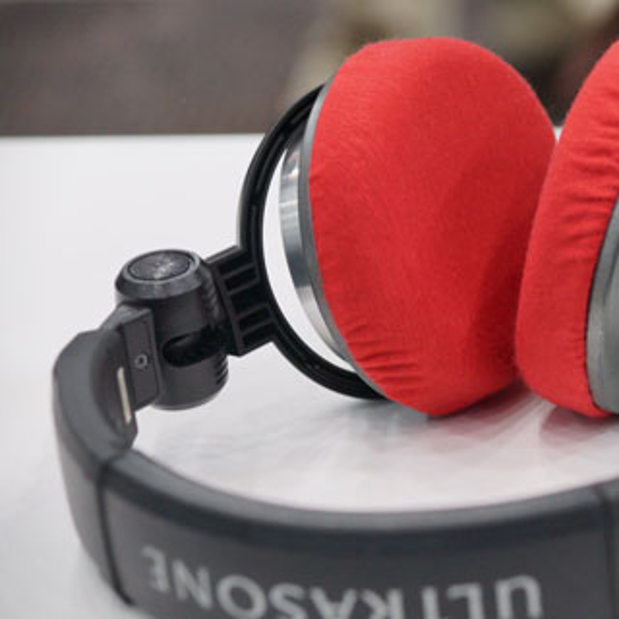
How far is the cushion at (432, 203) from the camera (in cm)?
79.7
